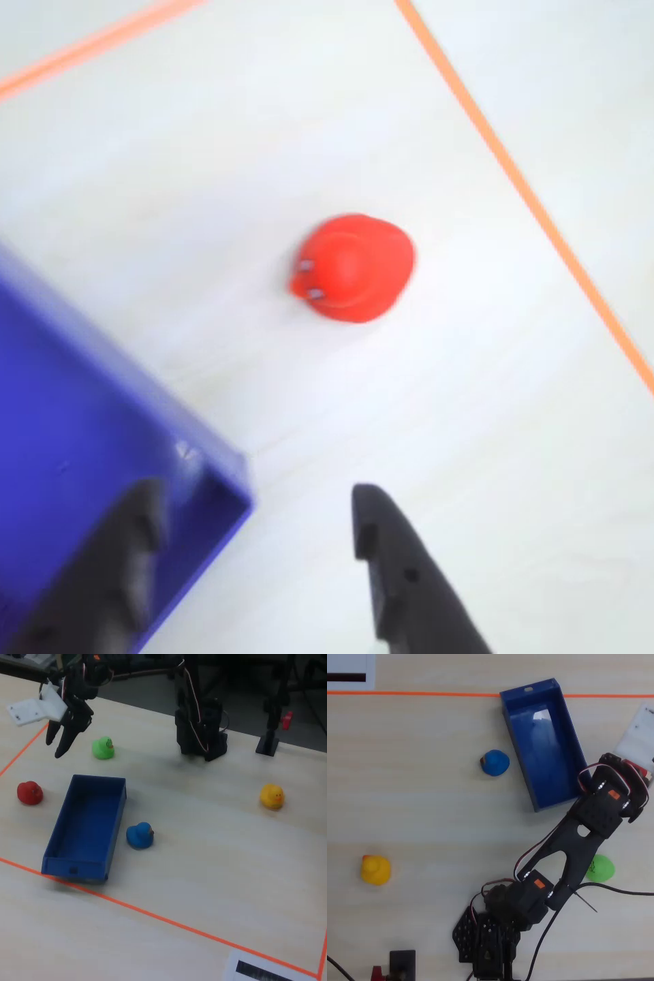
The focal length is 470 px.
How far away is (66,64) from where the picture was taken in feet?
0.723

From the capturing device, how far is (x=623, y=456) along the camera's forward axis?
0.259m

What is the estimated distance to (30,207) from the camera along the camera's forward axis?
0.210 metres

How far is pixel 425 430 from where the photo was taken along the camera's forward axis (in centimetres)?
23.9

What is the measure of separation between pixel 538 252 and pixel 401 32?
0.436 ft

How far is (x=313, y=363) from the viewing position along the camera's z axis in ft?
0.761

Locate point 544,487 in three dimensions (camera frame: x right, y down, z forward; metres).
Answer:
(0.106, 0.080, 0.246)

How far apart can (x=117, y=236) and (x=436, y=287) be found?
6.27 inches

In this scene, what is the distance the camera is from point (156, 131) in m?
0.227

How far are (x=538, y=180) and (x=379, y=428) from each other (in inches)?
5.97

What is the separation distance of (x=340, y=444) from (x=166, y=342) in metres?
0.097

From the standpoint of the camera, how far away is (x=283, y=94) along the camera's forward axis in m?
0.242

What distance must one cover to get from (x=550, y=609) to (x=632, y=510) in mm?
67

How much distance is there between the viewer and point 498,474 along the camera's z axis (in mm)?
242

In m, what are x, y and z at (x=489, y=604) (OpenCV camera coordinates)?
(0.076, 0.130, 0.227)

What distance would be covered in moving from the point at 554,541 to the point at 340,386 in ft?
0.420

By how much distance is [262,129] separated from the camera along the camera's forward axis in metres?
0.238

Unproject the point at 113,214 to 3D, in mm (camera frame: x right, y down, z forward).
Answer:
(-102, -54, 219)
